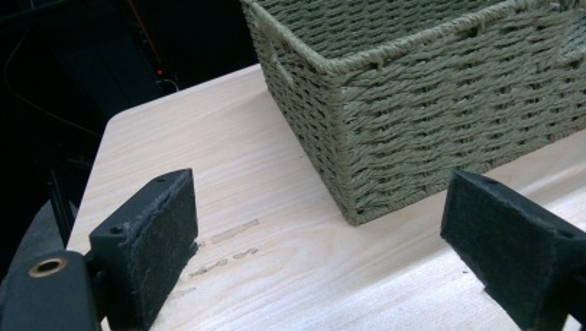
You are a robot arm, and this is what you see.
Seen from the camera, pixel x=453, y=10 lies at a depth of 0.435 m.
Measured from the camera, the closer of pixel x=70, y=41 and the basket near x=433, y=86 is the basket near x=433, y=86.
The depth at pixel x=42, y=83 is 0.973 m.
The z-distance from the camera to pixel x=196, y=262 is 0.237 m.
Judging by eye, pixel x=413, y=19 is 0.424 m from the camera.
Pixel x=576, y=265 sits 0.063 m from the camera.
